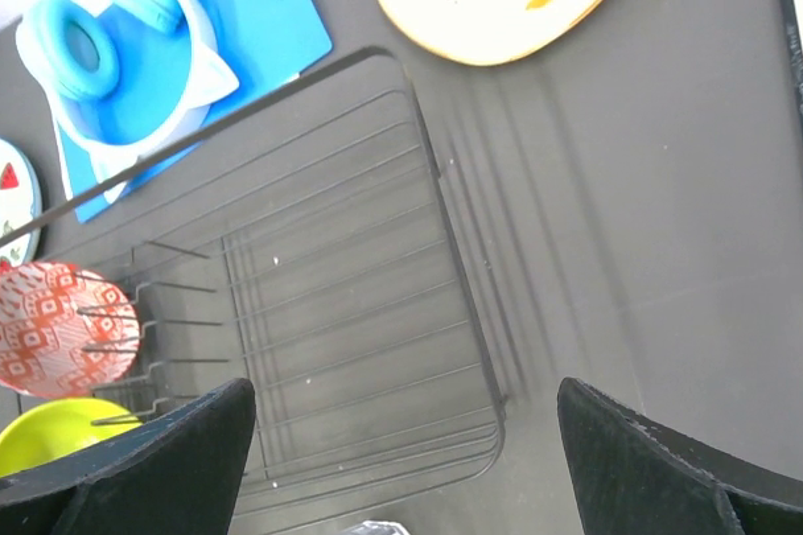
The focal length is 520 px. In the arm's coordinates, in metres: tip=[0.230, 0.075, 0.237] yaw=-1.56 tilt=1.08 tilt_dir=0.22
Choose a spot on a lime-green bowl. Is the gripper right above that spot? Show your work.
Lime-green bowl: at (56, 429)
Where the gripper would land: (528, 399)
Gap right in the image ≈ -0.342 m
Gap up in the image ≈ -0.025 m
Image right, in the arm's axes = (cos(yaw), sin(yaw)) = (cos(-1.56), sin(-1.56)) = (0.011, -1.000)
Image up, in the arm's axes = (-sin(yaw), cos(yaw)) = (1.000, 0.011)
Move = gap right × image right + gap up × image up = -0.342 × (0.011, -1.000) + (-0.025) × (1.000, 0.011) = (-0.029, 0.342) m
New position = tip + move = (0.230, 0.075) + (-0.029, 0.342) = (0.201, 0.417) m
Length of the move = √((-0.029)² + 0.342²) = 0.343 m
Lined up (within 0.02 m)? 0.343 ≥ 0.02, so no
